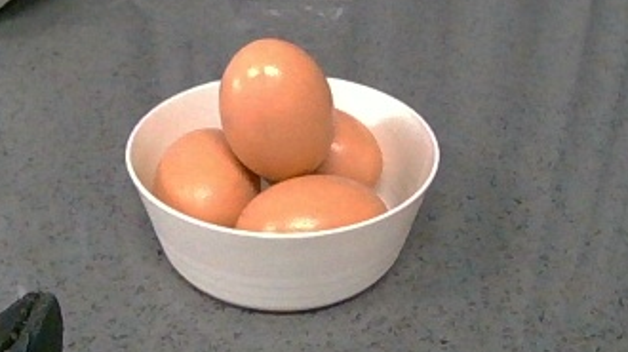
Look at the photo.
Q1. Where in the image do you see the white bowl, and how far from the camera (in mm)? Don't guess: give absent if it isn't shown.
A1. column 284, row 252, 250mm

